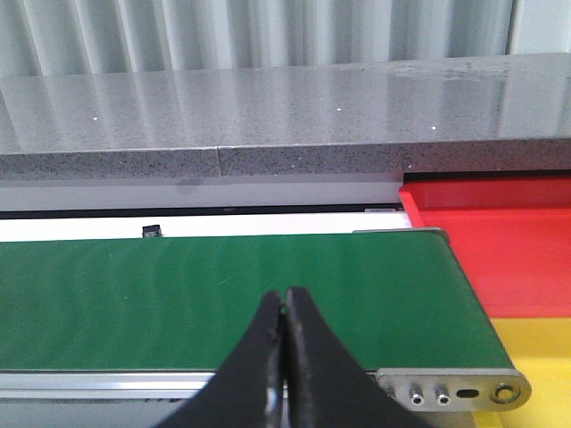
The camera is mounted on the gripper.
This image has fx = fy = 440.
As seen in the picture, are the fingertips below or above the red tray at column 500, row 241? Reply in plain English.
The fingertips appear below the red tray at column 500, row 241 in the picture.
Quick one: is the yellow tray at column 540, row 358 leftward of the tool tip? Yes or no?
No.
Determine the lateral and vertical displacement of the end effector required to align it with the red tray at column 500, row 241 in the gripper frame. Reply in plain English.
Move 226 mm right and 131 mm down.
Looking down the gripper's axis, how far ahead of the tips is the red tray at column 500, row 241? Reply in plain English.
Approx. 330 mm.
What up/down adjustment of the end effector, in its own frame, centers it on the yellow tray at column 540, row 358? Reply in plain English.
Go 150 mm down.
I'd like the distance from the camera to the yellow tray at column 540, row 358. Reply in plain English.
The yellow tray at column 540, row 358 sits about 326 mm away.
